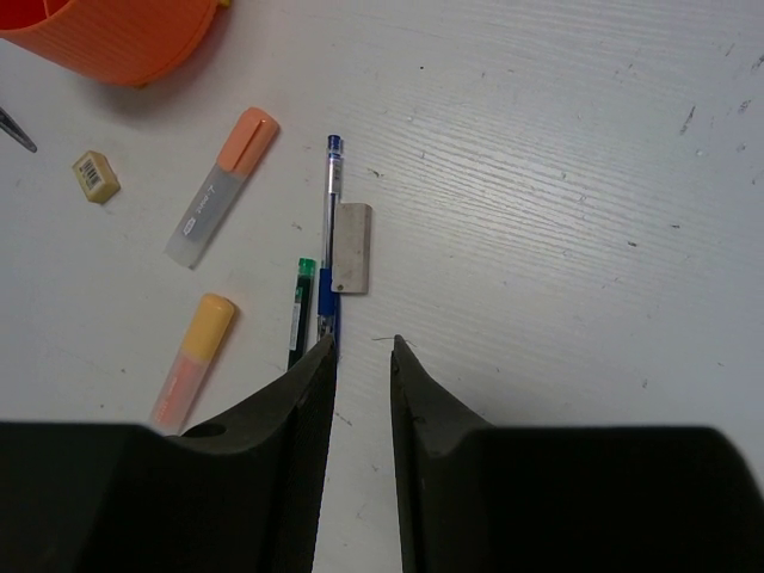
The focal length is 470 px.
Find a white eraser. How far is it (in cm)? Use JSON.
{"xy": [351, 253], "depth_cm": 28.6}
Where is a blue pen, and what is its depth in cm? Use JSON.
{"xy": [327, 299], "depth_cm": 29.3}
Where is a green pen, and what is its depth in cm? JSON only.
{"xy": [301, 310], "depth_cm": 29.9}
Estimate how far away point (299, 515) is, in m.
0.096
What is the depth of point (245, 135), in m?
0.301
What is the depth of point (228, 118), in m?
0.324
